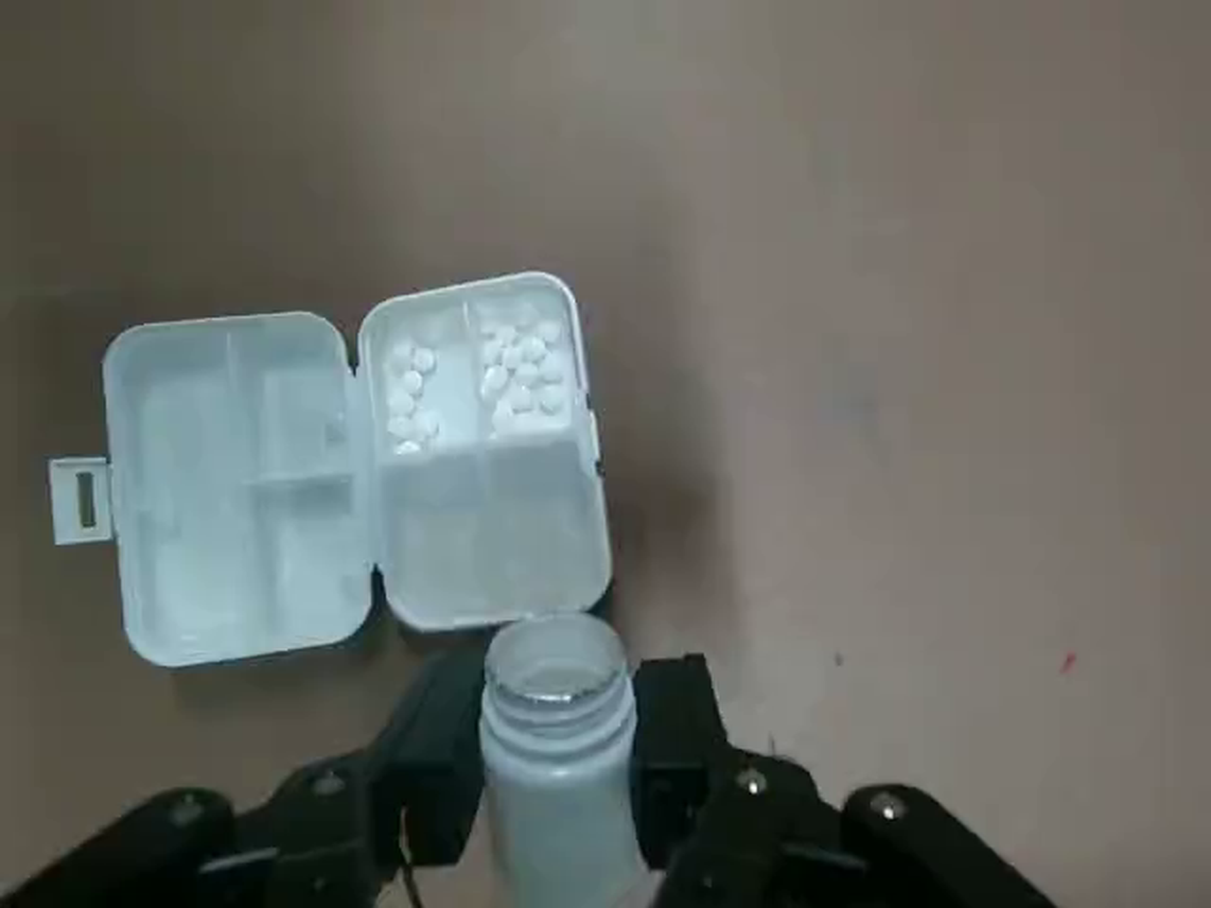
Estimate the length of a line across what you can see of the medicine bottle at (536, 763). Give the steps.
Physical size ≈ 2.4 cm
Opposite edges: (484, 766), (630, 759)
Size in the image = √((630 - 484)² + (766 - 759)²) = 146 px
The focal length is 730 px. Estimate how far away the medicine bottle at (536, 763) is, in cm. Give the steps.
Depth = focal length · physical size / size in the image = 730 · 2.4 / 146 = 12.0 cm
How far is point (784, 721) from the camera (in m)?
0.248
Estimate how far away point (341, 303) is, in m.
0.257
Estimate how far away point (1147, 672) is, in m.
0.246
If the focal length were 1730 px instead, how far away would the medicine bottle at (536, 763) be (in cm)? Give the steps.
Depth = focal length · physical size / size in the image = 1730 · 2.4 / 146 = 28.4 cm
